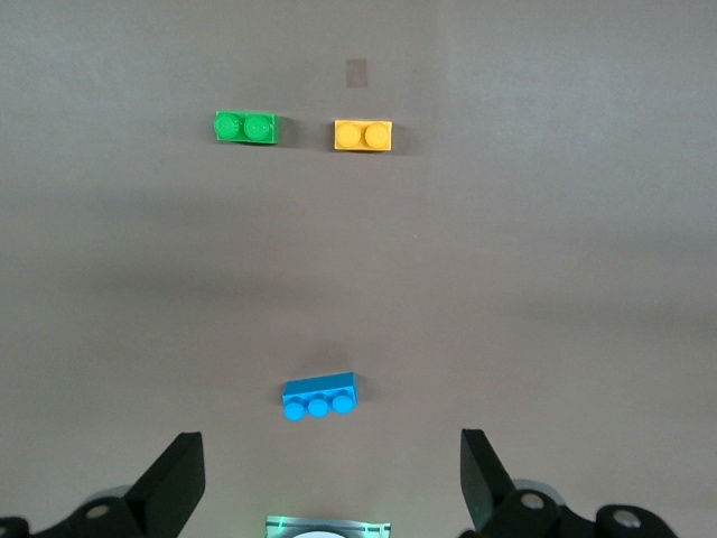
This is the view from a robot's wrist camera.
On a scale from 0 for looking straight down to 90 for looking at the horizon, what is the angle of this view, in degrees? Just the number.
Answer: 16
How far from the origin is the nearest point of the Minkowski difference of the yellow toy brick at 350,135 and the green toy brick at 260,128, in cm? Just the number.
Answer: 6.1
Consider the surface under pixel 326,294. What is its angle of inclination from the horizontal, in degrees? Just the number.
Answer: 0
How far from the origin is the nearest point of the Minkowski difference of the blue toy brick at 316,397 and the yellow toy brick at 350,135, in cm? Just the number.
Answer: 29.2
